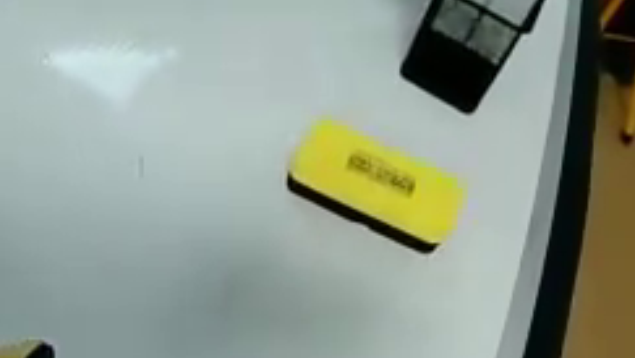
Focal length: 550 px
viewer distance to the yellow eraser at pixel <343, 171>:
34.5 centimetres
